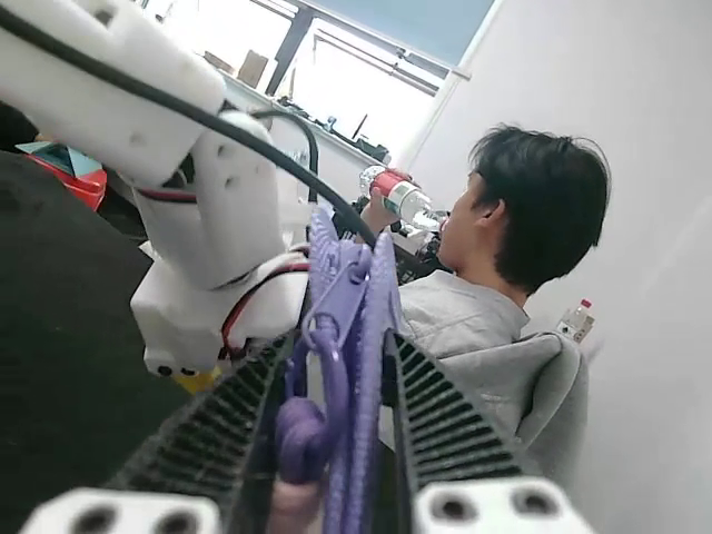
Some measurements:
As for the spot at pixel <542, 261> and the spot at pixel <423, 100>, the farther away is the spot at pixel <423, 100>.
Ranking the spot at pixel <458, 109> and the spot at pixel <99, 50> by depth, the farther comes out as the spot at pixel <458, 109>.
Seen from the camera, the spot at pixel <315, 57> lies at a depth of 3.0 m.
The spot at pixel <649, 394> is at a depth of 1.2 m.
